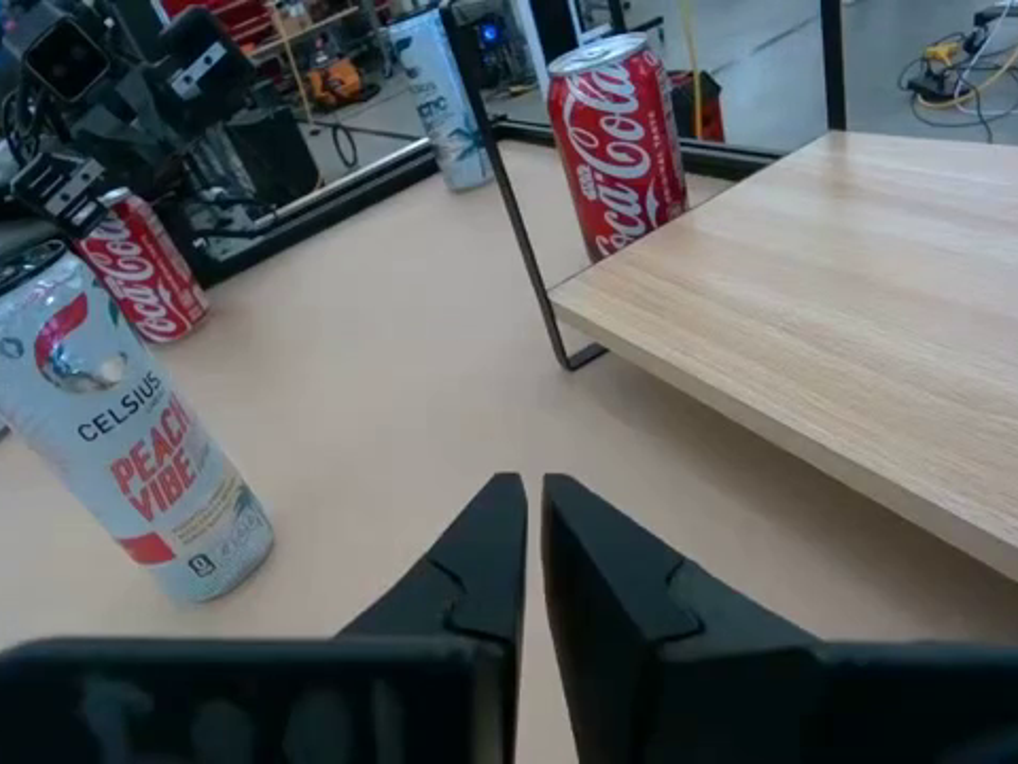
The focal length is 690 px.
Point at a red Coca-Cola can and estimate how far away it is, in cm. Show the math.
Location: (613, 124)
Edges: (563, 159), (674, 129)
Span in pixels = sqrt((674 - 563)^2 + (159 - 129)^2) = 115 px
Real span ≈ 6.2 cm
Distance from the camera = focal length * real span / span in pixels = 690 * 6.2 / 115 = 37.2 cm
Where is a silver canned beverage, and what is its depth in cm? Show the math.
Location: (39, 338)
Edges: (56, 470), (165, 372)
Span in pixels = sqrt((165 - 56)^2 + (470 - 372)^2) = 147 px
Real span ≈ 5.3 cm
Distance from the camera = focal length * real span / span in pixels = 690 * 5.3 / 147 = 24.9 cm
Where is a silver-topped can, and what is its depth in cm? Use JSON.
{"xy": [414, 32], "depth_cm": 58.7}
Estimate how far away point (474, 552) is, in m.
0.076
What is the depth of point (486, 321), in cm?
41.9
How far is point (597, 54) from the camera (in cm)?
36.6
